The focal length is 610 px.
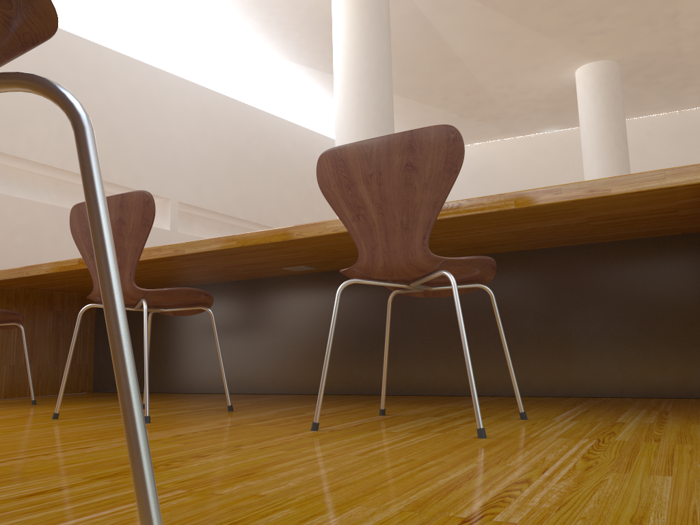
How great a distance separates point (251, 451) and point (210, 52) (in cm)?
529

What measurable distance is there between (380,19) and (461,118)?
11.0 ft

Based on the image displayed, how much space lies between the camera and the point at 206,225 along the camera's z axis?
5616 mm

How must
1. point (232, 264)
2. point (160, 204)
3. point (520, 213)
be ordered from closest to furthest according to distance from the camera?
point (520, 213)
point (232, 264)
point (160, 204)

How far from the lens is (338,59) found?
4326 millimetres

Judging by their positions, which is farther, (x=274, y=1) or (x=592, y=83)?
(x=592, y=83)

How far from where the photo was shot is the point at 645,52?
5.90 meters

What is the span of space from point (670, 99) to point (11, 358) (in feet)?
22.9

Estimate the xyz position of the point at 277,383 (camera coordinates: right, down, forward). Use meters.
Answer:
(-0.34, 0.57, 2.85)

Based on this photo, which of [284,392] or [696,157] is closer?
[284,392]

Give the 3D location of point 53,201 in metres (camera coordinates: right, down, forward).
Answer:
(-2.09, -0.43, 4.27)

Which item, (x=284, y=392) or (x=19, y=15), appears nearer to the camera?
(x=19, y=15)

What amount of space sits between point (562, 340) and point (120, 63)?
3.93 metres

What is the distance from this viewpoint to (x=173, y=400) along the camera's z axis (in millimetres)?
2596

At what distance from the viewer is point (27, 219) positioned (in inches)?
152

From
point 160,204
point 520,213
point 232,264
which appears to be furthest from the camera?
point 160,204

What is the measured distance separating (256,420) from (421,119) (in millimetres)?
6322

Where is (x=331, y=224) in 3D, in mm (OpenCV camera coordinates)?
(-58, -122, 1945)

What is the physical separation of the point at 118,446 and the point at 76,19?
4.15 meters

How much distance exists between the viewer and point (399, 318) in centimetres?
258

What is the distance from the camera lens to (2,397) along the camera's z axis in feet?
9.91

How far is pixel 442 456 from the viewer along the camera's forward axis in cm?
104

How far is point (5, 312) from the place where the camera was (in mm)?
2549
